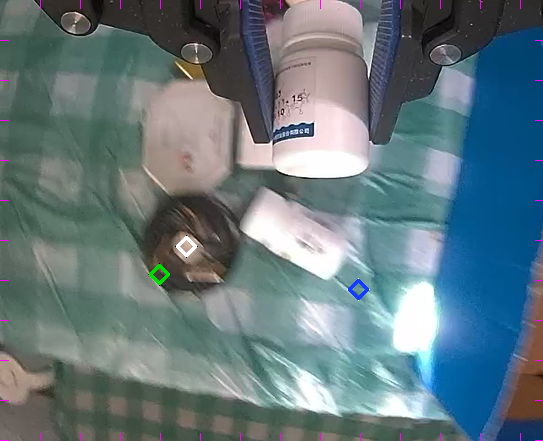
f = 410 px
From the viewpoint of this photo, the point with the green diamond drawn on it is 23.3 cm away.
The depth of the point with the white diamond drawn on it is 23.0 cm.
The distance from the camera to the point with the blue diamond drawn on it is 26.2 cm.
